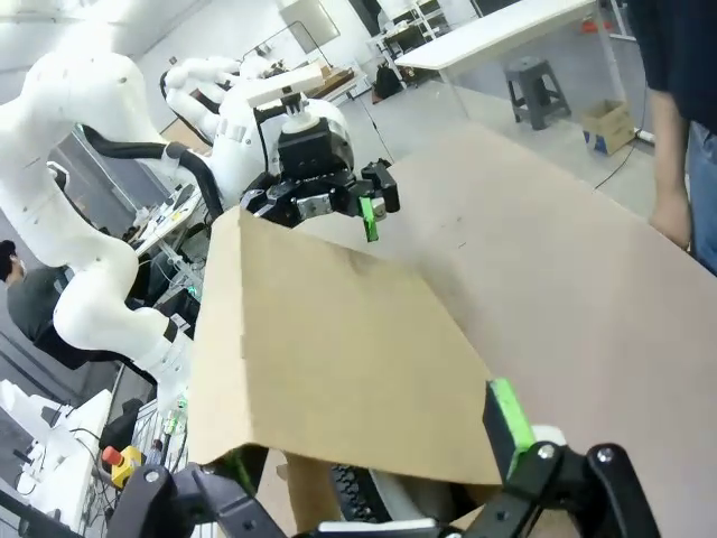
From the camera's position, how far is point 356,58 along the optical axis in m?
5.047

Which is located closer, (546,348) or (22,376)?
(546,348)

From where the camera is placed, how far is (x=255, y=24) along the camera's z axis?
15.173 ft

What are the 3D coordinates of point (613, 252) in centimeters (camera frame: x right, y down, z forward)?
(27.0, -2.5, 37.3)

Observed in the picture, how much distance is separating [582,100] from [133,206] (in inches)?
202.42

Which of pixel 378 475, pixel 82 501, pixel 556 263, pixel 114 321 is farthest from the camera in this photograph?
pixel 82 501

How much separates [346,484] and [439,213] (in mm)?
458

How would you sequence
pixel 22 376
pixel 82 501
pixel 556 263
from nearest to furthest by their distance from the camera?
pixel 556 263 → pixel 82 501 → pixel 22 376

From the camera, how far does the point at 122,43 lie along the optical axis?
3535 mm

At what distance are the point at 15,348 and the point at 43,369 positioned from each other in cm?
29.8

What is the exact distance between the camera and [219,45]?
469.8 cm

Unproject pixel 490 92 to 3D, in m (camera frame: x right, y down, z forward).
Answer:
(1.108, -1.562, 3.077)

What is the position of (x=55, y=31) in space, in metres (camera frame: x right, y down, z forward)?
(-2.312, -1.858, 2.029)

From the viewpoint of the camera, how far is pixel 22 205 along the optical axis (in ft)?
1.549

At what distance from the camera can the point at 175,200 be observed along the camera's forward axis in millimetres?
2525

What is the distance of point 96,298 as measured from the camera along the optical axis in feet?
1.835

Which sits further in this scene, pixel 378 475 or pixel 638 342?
pixel 638 342

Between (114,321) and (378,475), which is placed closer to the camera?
(378,475)

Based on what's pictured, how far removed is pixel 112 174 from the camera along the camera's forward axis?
4.524 m

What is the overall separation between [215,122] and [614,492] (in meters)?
2.108

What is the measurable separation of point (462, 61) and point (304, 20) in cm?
448.1

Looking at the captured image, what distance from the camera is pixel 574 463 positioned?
0.303 ft

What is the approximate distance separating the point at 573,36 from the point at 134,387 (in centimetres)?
431.5
